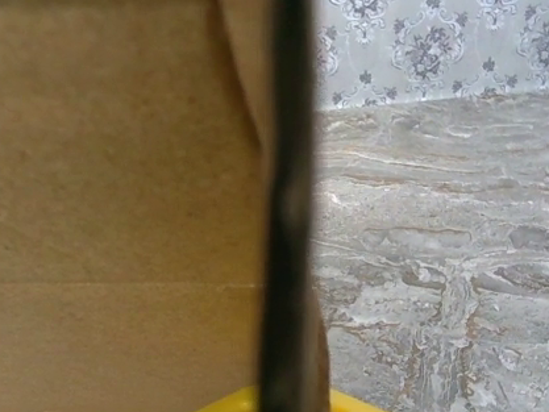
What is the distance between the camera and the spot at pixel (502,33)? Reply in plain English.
Somewhere near 46.4 cm.

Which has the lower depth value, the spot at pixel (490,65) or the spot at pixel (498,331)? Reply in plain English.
The spot at pixel (498,331) is nearer.

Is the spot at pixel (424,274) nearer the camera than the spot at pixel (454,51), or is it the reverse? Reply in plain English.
The spot at pixel (424,274) is closest.

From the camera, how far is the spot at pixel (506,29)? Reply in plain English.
The camera is 46.2 cm from the spot at pixel (506,29).

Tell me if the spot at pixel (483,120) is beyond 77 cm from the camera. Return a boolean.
false

